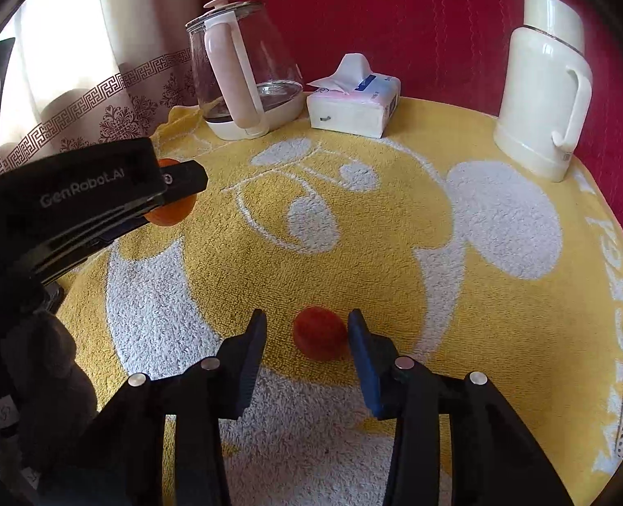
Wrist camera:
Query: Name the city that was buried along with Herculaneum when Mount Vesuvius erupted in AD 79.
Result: Pompeii was buried along with Herculaneum by that eruption.
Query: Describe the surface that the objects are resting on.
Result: They're on a surface covered by a yellow and white patterned towel.
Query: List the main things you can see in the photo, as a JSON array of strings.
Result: ["glass kettle", "pack of tissues", "white jug", "yellow and white towel", "small round red object", "round orange object", "black robot arm", "black gripper jaws", "patterned curtain", "red wall or backdrop"]
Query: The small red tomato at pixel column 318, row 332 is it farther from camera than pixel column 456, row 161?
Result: no
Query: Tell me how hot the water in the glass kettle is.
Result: I can't tell the temperature of anything in the kettle from a photo.
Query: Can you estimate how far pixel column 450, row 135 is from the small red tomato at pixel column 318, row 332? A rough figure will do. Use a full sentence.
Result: The small red tomato at pixel column 318, row 332 and pixel column 450, row 135 are 29 centimetres apart.
